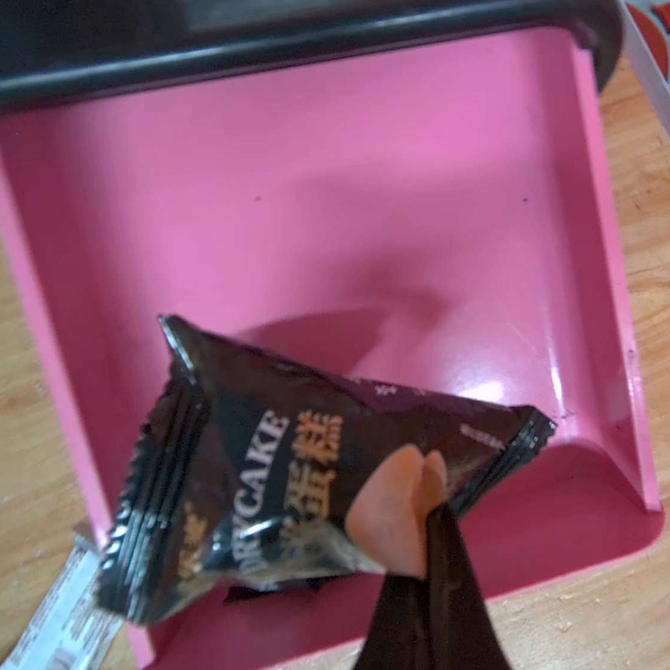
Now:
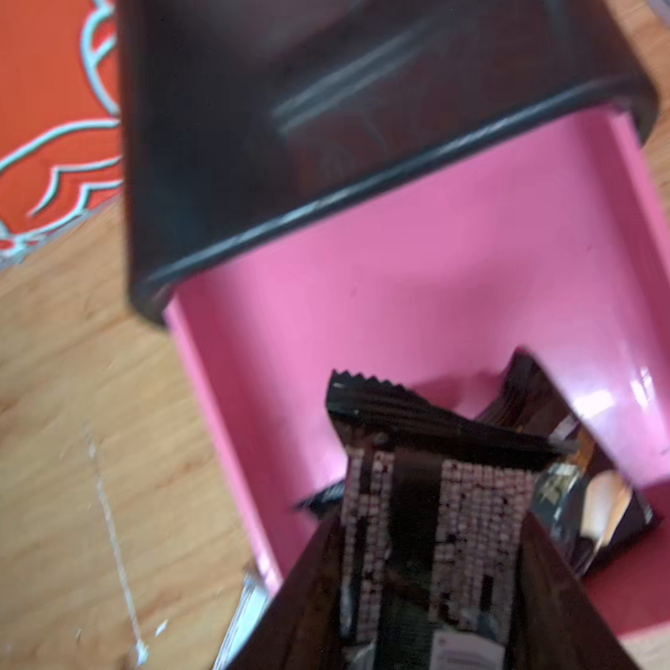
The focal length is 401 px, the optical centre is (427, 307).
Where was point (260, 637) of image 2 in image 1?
on the gripper
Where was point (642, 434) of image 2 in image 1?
[547, 398]
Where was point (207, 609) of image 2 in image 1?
[19, 575]
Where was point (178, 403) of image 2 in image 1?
[7, 323]
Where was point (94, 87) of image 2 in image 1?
out of view
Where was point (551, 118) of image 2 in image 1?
[511, 25]
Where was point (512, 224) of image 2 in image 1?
[449, 158]
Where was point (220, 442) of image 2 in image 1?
[44, 352]
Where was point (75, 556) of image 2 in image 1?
out of view
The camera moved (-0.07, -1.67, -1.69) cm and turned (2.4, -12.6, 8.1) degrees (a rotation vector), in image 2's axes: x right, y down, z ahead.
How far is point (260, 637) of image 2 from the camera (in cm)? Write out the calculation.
In image 1: it moves with the camera, so can't triangulate
Depth ≈ 6.1 cm
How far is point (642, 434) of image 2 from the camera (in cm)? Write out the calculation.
In image 1: (547, 398)
Lens distortion: small, but non-square pixels can throw off triangulation
Depth ≈ 16.0 cm
